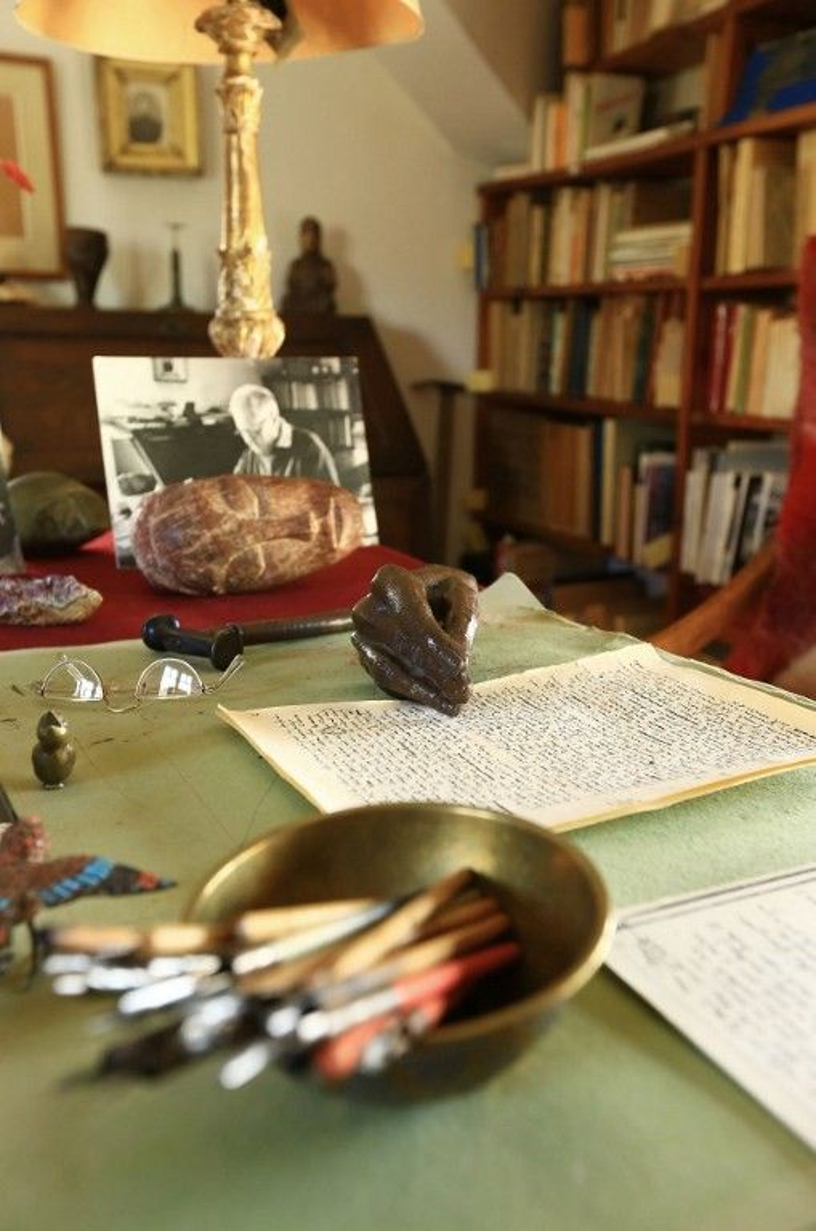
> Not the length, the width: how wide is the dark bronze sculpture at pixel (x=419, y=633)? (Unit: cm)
7 centimetres.
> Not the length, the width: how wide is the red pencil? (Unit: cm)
1 centimetre.
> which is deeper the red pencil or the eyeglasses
The eyeglasses.
